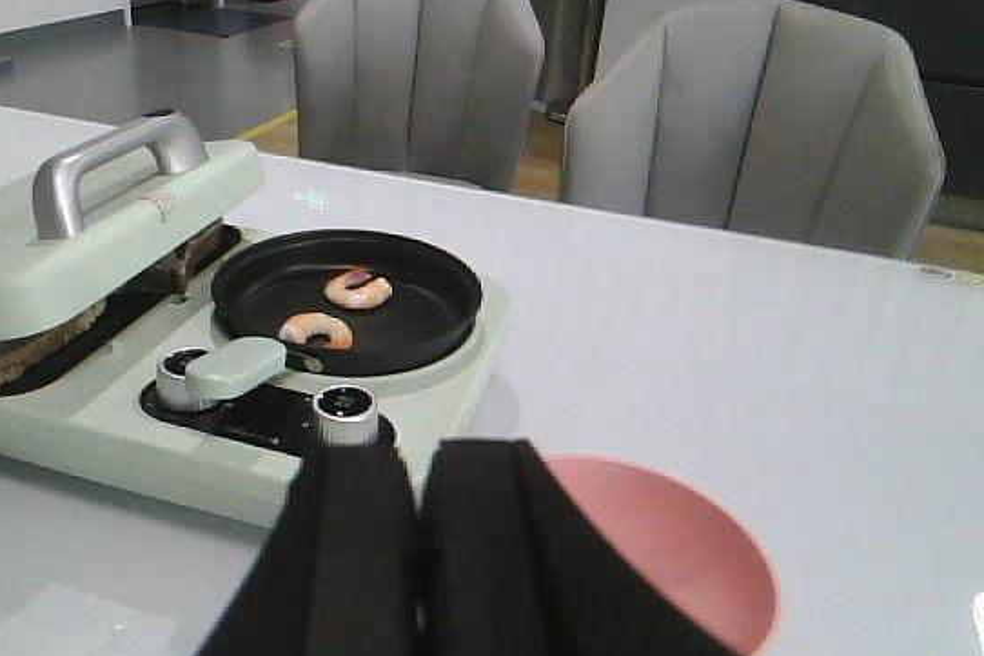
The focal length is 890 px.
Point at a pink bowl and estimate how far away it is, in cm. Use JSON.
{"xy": [676, 562], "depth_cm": 41.9}
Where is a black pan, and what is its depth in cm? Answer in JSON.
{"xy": [413, 311], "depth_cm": 56.5}
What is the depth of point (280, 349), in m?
0.441
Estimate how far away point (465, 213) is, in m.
0.877
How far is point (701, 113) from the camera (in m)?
1.290
